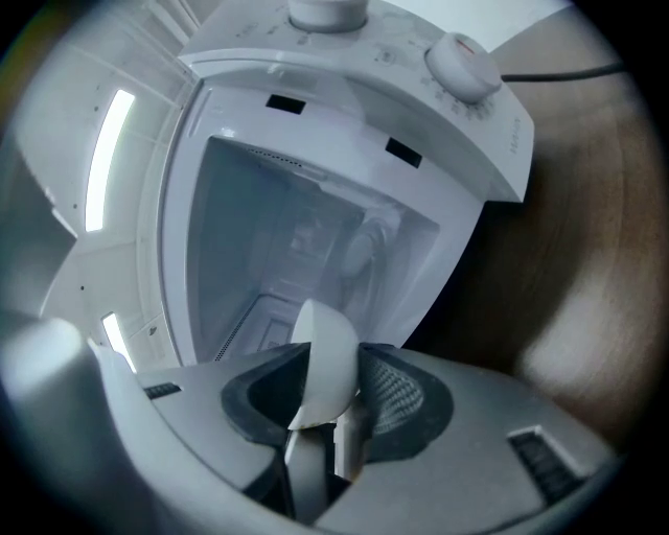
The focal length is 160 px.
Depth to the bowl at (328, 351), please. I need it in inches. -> 3.8 in.
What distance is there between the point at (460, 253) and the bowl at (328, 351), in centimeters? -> 12.4 cm.
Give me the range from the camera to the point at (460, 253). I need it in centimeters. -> 10.7 cm.
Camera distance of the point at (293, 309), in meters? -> 0.399 m.
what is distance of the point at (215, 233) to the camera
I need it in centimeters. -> 12.7 cm.
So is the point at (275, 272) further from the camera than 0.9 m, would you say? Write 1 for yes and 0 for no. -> 0
